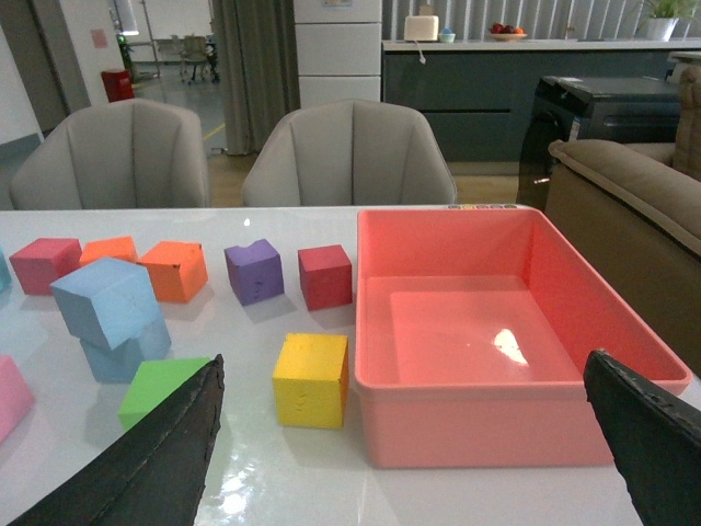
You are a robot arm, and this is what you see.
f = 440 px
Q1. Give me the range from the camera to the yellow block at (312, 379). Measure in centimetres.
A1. 37.2 cm

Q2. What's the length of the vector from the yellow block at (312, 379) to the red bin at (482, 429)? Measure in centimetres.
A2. 14.2 cm

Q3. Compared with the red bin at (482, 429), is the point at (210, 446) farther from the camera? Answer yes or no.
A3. no

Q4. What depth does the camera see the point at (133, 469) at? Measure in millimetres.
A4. 67 mm

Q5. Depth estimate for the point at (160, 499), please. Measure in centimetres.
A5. 7.3 cm

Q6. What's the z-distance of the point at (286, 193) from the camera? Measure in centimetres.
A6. 101.9 cm

